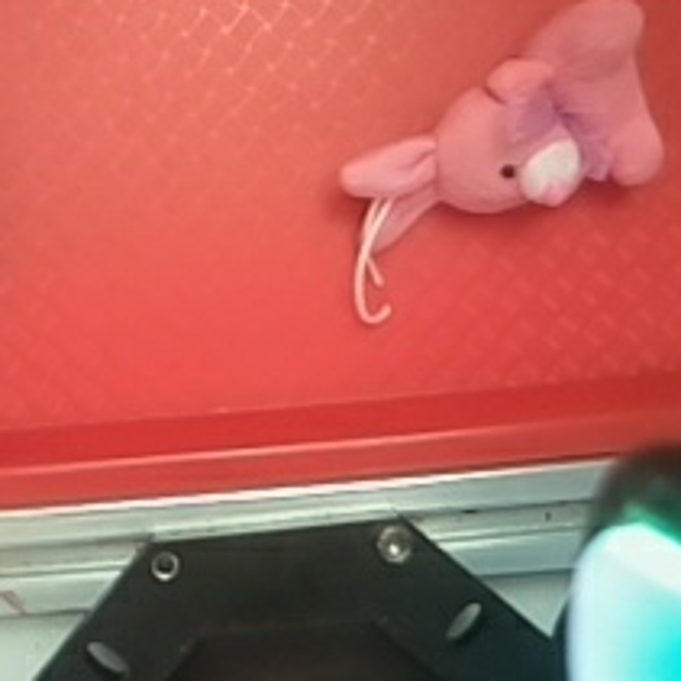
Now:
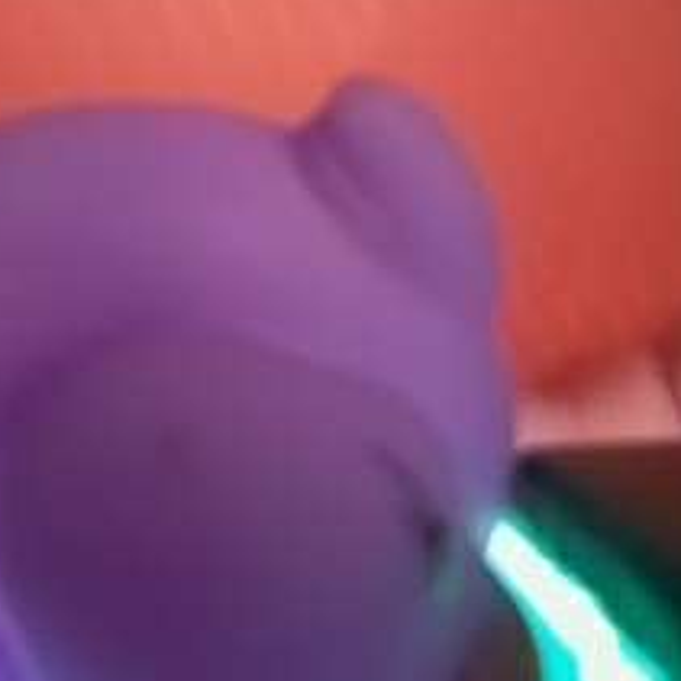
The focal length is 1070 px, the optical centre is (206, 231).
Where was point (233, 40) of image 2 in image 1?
out of view
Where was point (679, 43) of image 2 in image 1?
out of view
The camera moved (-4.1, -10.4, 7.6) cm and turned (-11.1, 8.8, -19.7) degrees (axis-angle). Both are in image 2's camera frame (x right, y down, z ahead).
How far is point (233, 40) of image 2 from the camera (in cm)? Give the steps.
Match in image 1: out of view, so can't triangulate
Estimated depth ≈ 20.4 cm
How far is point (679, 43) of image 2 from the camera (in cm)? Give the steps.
Match in image 1: out of view, so can't triangulate
Estimated depth ≈ 21.8 cm
